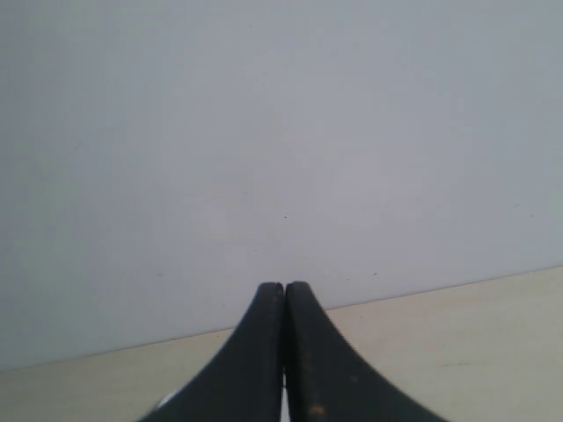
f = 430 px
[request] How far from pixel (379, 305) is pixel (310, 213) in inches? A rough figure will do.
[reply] 7 in
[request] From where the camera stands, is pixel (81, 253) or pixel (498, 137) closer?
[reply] Pixel (498, 137)
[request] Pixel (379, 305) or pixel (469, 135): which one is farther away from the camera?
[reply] Pixel (379, 305)
